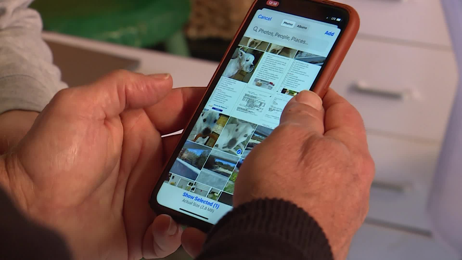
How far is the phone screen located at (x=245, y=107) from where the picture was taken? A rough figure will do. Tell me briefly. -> Looking through the camera, the phone screen located at (x=245, y=107) is about 35 cm away.
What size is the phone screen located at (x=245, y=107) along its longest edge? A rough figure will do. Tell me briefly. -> End to end, the phone screen located at (x=245, y=107) spans about 13 cm.
